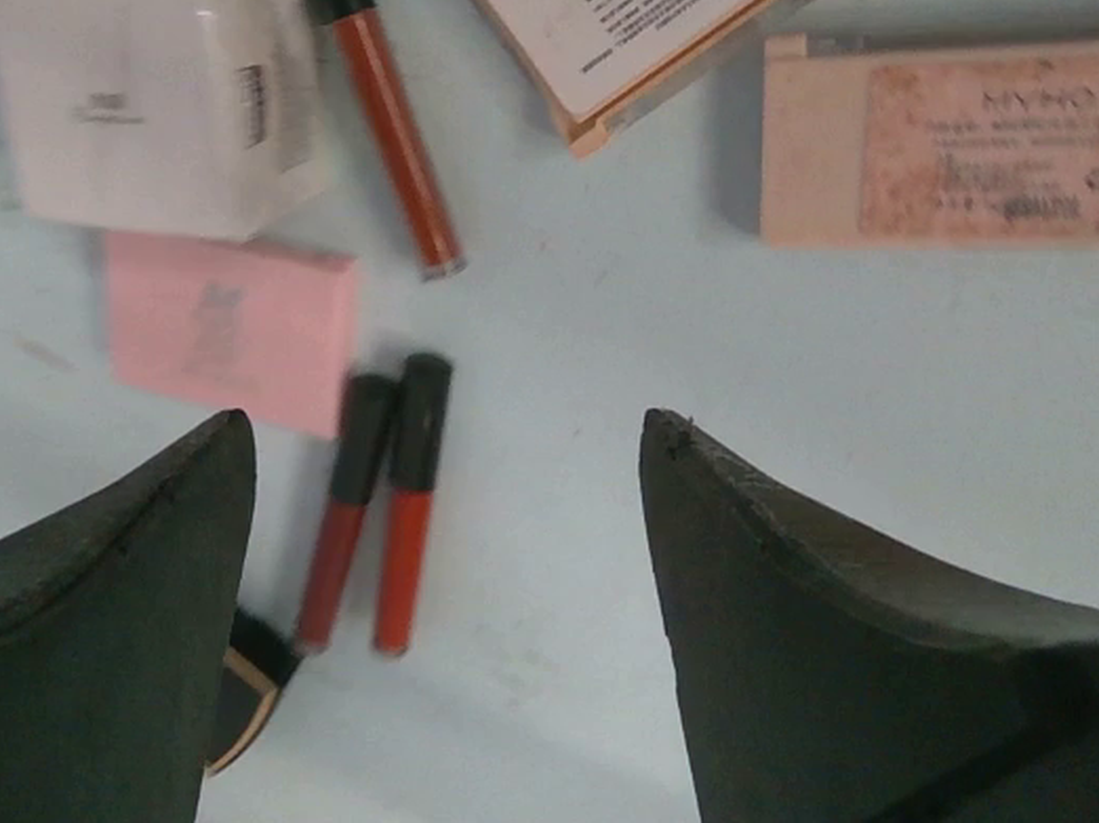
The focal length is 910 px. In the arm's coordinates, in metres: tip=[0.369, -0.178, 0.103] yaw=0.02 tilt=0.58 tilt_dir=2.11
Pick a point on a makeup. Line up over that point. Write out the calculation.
Makeup: pixel (428, 369)
Where the gripper would land: (557, 267)
Gap right in the image ≈ -0.032 m
Gap up in the image ≈ -0.028 m
Image right, in the arm's axes = (cos(yaw), sin(yaw)) = (cos(0.02), sin(0.02)) = (1.000, 0.020)
Image up, in the arm's axes = (-sin(yaw), cos(yaw)) = (-0.020, 1.000)
Move = gap right × image right + gap up × image up = -0.032 × (1.000, 0.020) + (-0.028) × (-0.020, 1.000) = (-0.031, -0.029) m
New position = tip + move = (0.369, -0.178) + (-0.031, -0.029) = (0.338, -0.207) m
Length of the move = √((-0.031)² + (-0.029)²) = 0.042 m
Lined up to begin with (within 0.02 m)? 0.042 ≥ 0.02, so no
